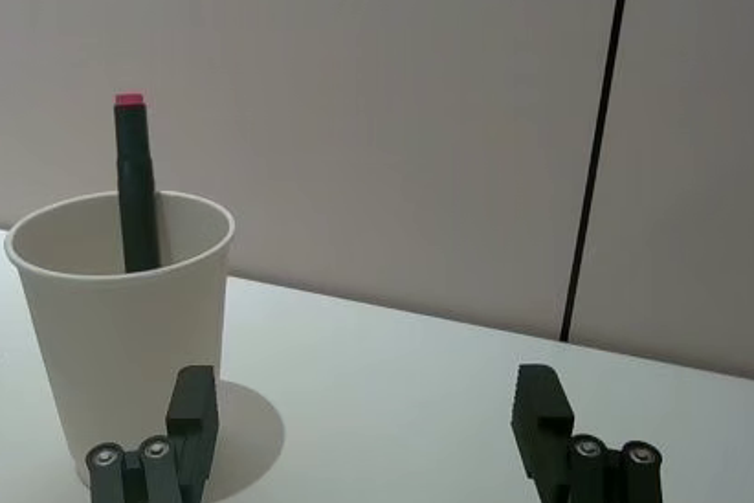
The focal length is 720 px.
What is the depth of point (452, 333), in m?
0.44
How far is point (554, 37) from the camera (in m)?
0.37
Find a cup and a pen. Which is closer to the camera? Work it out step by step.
Cup: at (120, 335), depth ≈ 26.1 cm
Pen: at (136, 169), depth ≈ 31.1 cm
Depths: 26.1 < 31.1
Answer: cup
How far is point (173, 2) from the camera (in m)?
0.44
